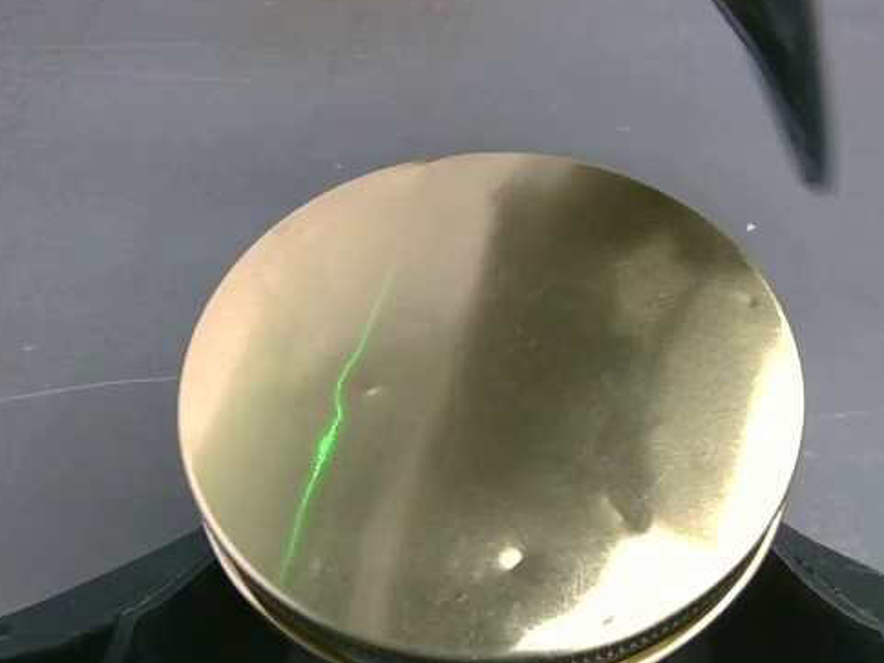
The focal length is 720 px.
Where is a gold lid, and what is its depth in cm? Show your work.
Pixel: (494, 413)
Opposite edges: (179, 416), (802, 416)
Size in pixels = 802 − 179 = 623 px
Real size ≈ 7.9 cm
Depth = focal length × real size ÷ size in pixels = 720 × 7.9 ÷ 623 = 9.1 cm
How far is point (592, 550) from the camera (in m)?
0.080
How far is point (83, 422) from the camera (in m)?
0.167
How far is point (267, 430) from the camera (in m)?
0.089
